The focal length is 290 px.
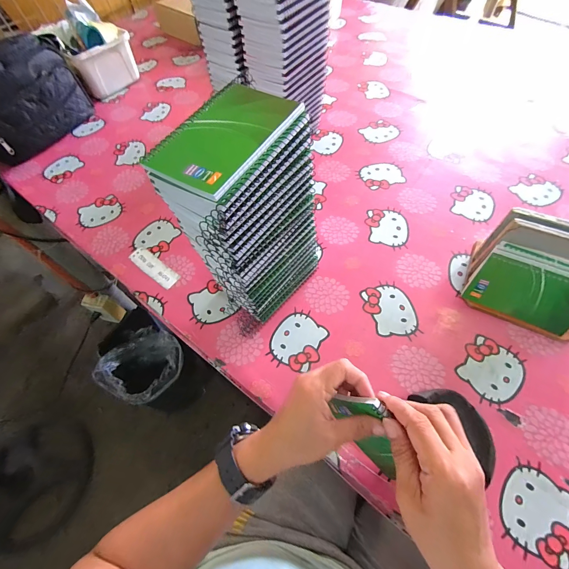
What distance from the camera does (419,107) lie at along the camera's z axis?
26.90 inches

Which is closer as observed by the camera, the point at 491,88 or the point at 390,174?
the point at 390,174

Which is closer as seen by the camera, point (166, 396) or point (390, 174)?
point (390, 174)

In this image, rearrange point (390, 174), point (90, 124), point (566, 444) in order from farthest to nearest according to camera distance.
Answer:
1. point (90, 124)
2. point (390, 174)
3. point (566, 444)

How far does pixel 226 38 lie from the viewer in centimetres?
49.0

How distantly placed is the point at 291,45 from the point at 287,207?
1.062ft

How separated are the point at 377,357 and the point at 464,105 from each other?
656 mm

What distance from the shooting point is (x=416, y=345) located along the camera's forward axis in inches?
15.99

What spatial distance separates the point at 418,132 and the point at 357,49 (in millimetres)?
407

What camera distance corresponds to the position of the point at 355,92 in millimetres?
723

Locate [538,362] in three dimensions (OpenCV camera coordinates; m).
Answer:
(0.337, 0.103, 0.386)

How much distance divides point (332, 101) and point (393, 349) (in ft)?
1.999

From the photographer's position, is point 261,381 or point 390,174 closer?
point 261,381

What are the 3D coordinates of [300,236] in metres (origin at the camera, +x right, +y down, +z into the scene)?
(0.020, -0.062, 0.373)

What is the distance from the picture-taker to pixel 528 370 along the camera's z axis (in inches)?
15.00

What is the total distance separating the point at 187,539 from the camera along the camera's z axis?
10.86 inches

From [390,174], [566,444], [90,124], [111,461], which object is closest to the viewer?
[566,444]

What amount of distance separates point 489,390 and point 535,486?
0.103 metres

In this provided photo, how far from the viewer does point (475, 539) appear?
0.631ft

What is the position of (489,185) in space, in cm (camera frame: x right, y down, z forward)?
(38.4, -18.4, 54.2)

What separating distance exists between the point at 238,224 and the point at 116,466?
132.5 cm

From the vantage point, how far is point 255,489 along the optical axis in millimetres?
261

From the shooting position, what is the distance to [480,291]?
41.4 centimetres
